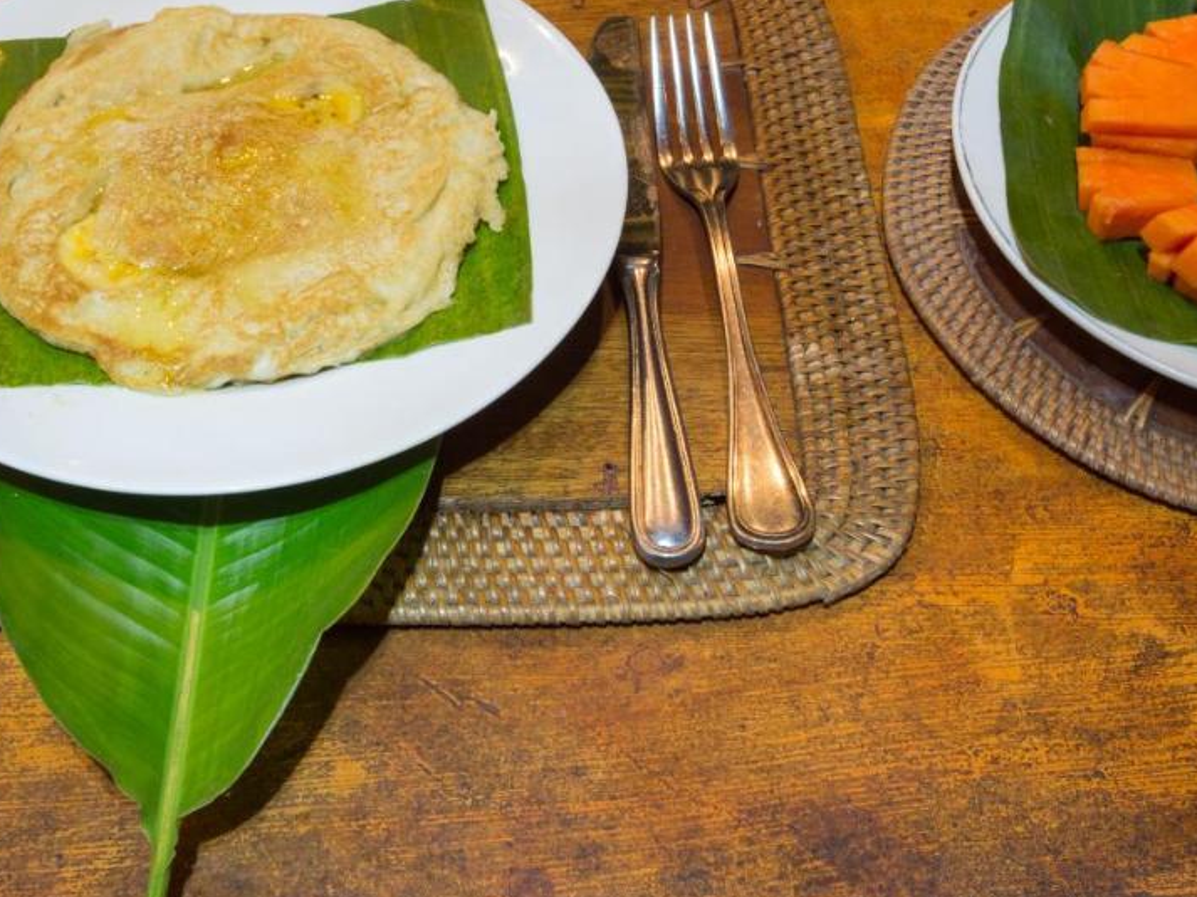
> Need depth of the silver fork at pixel (x=709, y=194) from the camera. I need it in cm. Don't use digits.
fifty-eight centimetres
> Length of the straight line joining the silver knife at pixel (x=645, y=330) and the round white plate at pixel (x=234, y=424) (cm)? Don't use digits.
twelve centimetres
